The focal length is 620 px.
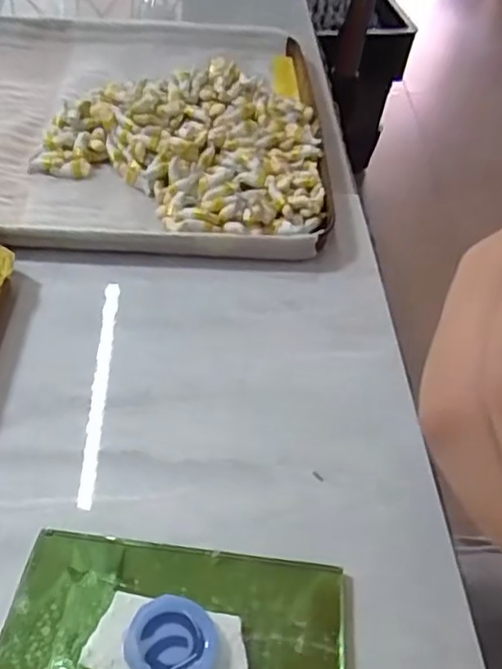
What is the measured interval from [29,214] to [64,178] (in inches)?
1.42

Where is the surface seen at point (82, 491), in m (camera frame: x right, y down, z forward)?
(-0.061, 0.057, 0.211)

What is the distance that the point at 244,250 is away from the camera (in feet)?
1.016

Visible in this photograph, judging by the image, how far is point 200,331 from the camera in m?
0.281

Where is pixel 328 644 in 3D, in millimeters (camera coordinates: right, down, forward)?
(23, 95, 180)

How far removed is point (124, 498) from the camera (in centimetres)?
21.1

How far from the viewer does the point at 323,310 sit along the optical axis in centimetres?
29.7

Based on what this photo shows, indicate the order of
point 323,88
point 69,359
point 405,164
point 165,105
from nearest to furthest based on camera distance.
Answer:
point 69,359, point 165,105, point 323,88, point 405,164

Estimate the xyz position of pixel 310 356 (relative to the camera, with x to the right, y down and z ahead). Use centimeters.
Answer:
(2.4, 1.2, 27.5)

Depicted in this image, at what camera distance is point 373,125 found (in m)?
1.770

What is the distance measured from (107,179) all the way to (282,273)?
11.4cm

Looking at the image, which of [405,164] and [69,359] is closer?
[69,359]

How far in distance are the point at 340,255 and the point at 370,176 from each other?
1.804m

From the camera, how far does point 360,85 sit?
1.633 m

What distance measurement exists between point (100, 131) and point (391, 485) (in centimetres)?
25.3

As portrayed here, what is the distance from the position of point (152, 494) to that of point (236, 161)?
0.200m

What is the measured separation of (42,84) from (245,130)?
5.80 inches

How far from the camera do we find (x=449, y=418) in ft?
0.405

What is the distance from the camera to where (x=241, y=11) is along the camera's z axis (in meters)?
0.598

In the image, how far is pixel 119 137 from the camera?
1.180ft

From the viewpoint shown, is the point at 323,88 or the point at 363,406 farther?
the point at 323,88

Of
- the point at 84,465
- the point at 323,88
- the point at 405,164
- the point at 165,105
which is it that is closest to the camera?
the point at 84,465

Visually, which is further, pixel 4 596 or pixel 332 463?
pixel 332 463
